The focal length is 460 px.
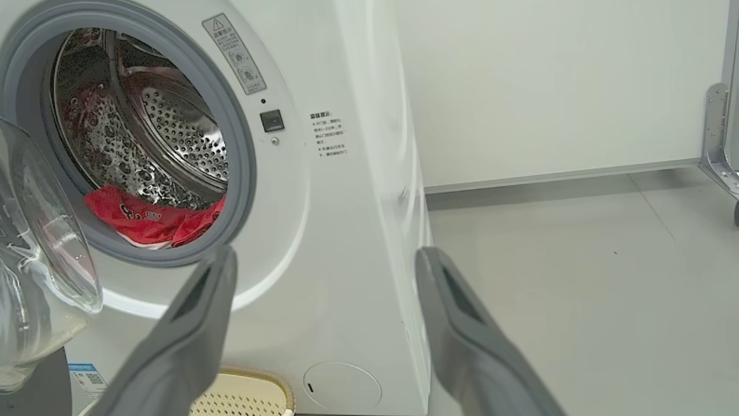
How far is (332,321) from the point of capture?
0.529 metres

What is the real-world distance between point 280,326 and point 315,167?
0.711 ft

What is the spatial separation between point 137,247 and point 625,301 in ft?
2.330

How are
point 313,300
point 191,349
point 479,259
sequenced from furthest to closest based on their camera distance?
1. point 479,259
2. point 313,300
3. point 191,349

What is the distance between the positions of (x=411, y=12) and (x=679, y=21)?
17.63 inches

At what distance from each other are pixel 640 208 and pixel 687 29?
0.323 metres

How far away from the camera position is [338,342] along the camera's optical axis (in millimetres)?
544

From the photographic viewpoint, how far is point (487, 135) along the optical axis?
0.977 metres

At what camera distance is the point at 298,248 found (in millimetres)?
484

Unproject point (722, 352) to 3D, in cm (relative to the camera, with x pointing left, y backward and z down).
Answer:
(-44.7, -63.4, 18.4)

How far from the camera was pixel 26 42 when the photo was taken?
424 millimetres

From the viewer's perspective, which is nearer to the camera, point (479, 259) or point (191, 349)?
point (191, 349)

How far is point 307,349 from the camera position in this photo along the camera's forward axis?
0.556m

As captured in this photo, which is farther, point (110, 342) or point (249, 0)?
point (110, 342)

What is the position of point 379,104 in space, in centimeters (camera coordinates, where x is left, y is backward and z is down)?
(-0.8, -49.3, -10.9)

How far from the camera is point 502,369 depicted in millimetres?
76

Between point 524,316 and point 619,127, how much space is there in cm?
43.7

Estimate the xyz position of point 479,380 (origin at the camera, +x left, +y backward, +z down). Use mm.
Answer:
(-17, -76, 27)

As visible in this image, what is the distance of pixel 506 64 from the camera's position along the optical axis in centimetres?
90.4

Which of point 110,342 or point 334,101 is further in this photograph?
point 110,342

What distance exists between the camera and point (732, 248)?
0.802m

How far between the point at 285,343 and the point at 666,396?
46.4cm

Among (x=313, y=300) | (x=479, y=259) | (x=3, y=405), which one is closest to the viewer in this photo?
(x=3, y=405)
